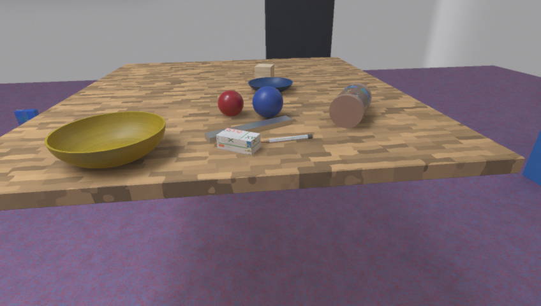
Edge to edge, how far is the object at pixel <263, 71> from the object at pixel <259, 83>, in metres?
roughly 0.024 metres

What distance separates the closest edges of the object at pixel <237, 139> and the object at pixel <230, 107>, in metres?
roughly 0.110 metres

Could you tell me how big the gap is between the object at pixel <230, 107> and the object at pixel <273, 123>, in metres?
roughly 0.063 metres

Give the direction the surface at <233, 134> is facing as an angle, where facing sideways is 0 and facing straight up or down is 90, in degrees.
roughly 88 deg

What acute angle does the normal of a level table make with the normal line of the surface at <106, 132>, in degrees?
roughly 43 deg

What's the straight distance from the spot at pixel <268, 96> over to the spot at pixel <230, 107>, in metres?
roughly 0.085 metres

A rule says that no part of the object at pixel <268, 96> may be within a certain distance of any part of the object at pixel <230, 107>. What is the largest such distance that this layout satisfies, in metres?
roughly 0.021 metres

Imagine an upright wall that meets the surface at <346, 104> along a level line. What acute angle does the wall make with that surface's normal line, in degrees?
roughly 90 deg

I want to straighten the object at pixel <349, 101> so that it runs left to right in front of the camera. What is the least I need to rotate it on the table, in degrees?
roughly 65 deg

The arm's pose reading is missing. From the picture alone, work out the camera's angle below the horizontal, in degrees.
roughly 27 deg

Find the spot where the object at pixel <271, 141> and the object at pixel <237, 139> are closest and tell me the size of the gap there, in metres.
roughly 0.010 metres

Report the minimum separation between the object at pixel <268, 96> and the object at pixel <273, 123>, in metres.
roughly 0.012 metres

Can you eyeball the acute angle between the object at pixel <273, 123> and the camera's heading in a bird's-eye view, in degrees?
roughly 60 deg

